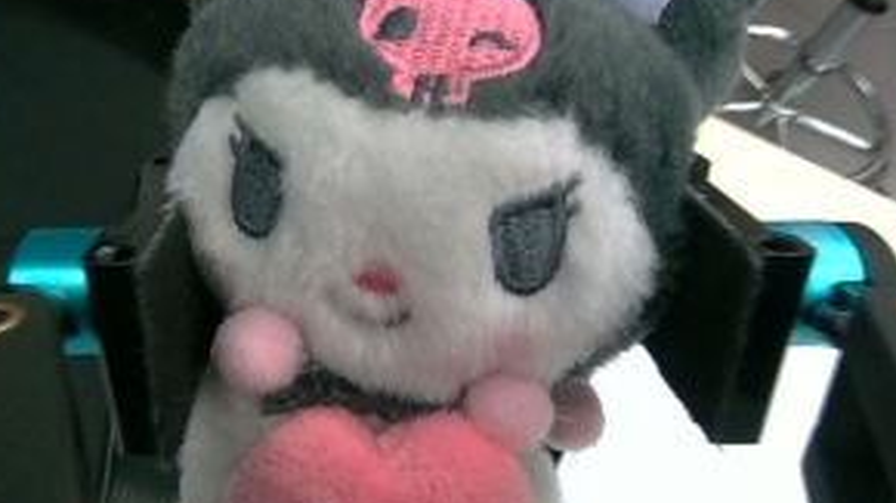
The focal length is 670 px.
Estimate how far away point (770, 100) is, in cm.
102.5
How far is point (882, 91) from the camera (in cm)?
128.9
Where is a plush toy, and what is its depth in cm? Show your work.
Pixel: (458, 60)
Opposite edges: (185, 217), (676, 232)
Apparent size = sqrt((676 - 185)^2 + (232 - 217)^2) = 491 px
Actual size: about 6.7 cm
Distance = focal length * actual size / apparent size = 670 * 6.7 / 491 = 9.1 cm
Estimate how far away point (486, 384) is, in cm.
8.2
